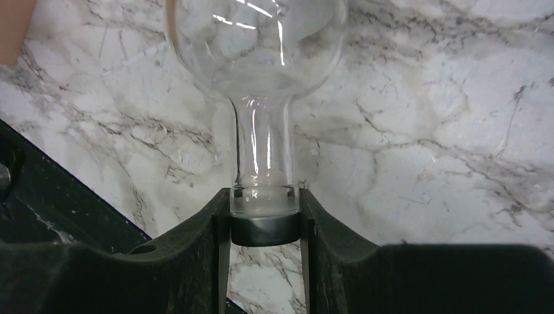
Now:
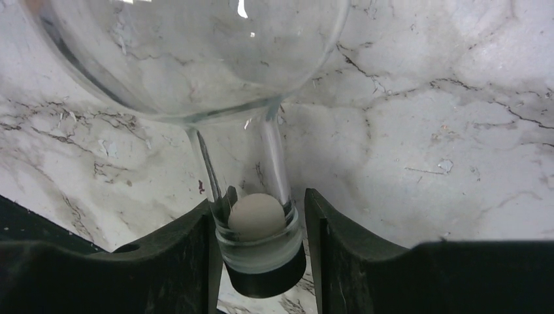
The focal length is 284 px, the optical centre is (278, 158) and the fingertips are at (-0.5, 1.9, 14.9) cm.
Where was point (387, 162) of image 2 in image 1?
[386, 191]
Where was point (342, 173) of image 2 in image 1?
[353, 195]
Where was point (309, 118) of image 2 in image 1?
[336, 153]
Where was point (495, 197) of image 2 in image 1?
[459, 225]
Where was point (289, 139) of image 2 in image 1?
[320, 166]
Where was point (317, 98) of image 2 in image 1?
[343, 141]
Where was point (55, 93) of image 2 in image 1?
[157, 113]
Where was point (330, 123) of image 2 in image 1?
[350, 158]
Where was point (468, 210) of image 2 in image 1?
[440, 233]
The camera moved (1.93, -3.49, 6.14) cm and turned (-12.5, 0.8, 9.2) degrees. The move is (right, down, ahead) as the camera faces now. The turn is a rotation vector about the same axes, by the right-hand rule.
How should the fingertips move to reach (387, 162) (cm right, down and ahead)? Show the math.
Match in image 1: (386, 191)
Lens distortion: small
Without the rotation = (386, 191) rotated by (12.5, -0.8, -9.2) degrees = (381, 112)
Shift in y = 112 - 162 = -50 px
Pixels from centre = 112 - 158 = -46 px
Depth = (focal length × move down - pixels from centre × move ahead) / shift = (284 × (-3.49) - (-46) × 6.14) / (-50) = (-991.16 - (-282.44)) / (-50) = -708.72 / (-50) = 14.2 cm
Right of the camera = (x - centre x) × depth / focal length = (387 - 278) × 14.2 / 284 = 5.5 cm
Down from the camera = (y - centre y) × depth / focal length = (162 - 158) × 14.2 / 284 = 0.2 cm
From the fingertips = (right, down, depth) - fingertips = (5.5, 0.2, 14.2) - (-0.5, 1.9, 14.9) = (6.0, -1.7, -0.7) cm
Between the fingers? no
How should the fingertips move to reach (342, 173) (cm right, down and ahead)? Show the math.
Match in image 1: (353, 195)
Lens distortion: small
Without the rotation = (353, 195) rotated by (12.5, -0.8, -9.2) degrees = (349, 121)
Shift in y = 121 - 173 = -52 px
Pixels from centre = 121 - 158 = -37 px
Depth = (focal length × move down - pixels from centre × move ahead) / shift = (284 × (-3.49) - (-37) × 6.14) / (-52) = (-991.16 - (-227.18)) / (-52) = -763.98 / (-52) = 14.7 cm
Right of the camera = (x - centre x) × depth / focal length = (342 - 278) × 14.7 / 284 = 3.3 cm
Down from the camera = (y - centre y) × depth / focal length = (173 - 158) × 14.7 / 284 = 0.8 cm
From the fingertips = (right, down, depth) - fingertips = (3.3, 0.8, 14.7) - (-0.5, 1.9, 14.9) = (3.8, -1.1, -0.2) cm
Between the fingers? maybe
